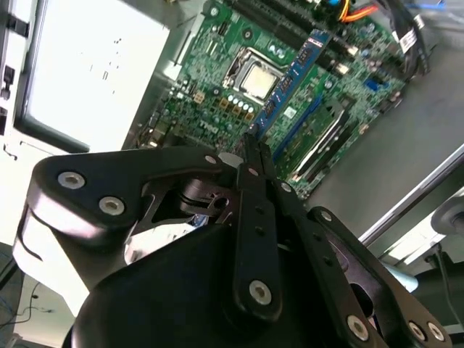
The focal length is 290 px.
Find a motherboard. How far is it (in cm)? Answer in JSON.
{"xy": [272, 68], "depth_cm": 33.6}
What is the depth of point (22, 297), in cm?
180.7
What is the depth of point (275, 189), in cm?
12.4
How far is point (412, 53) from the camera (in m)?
0.27
